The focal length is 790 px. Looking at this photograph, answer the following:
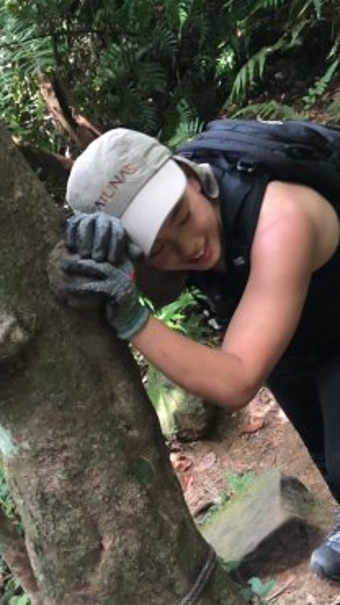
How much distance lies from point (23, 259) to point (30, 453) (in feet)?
1.50

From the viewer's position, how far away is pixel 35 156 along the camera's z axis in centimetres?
546

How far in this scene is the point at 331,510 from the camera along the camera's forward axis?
349 cm

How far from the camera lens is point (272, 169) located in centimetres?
212

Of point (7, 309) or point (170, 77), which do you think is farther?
point (170, 77)

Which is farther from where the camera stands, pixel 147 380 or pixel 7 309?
pixel 147 380

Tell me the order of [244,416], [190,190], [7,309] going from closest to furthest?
[7,309] → [190,190] → [244,416]

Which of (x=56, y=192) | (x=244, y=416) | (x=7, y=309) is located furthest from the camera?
(x=56, y=192)

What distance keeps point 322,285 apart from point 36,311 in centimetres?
92

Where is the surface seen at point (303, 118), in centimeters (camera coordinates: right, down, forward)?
(95, -131, 552)

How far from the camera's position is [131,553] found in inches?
76.3

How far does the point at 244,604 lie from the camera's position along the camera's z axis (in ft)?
7.27

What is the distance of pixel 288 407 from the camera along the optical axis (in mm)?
2826

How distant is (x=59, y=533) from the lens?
192cm

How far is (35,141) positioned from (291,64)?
86.3 inches

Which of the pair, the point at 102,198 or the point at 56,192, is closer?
the point at 102,198

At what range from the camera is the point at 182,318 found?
16.6 feet

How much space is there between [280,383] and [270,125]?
0.90 m

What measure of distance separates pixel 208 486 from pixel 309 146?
106 inches

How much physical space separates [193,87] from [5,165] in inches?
197

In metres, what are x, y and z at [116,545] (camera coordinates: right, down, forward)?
(-0.13, 0.58, 1.93)

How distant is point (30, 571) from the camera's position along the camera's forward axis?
2261 millimetres

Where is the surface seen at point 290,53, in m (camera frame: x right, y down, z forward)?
(0.99, -2.06, 6.38)
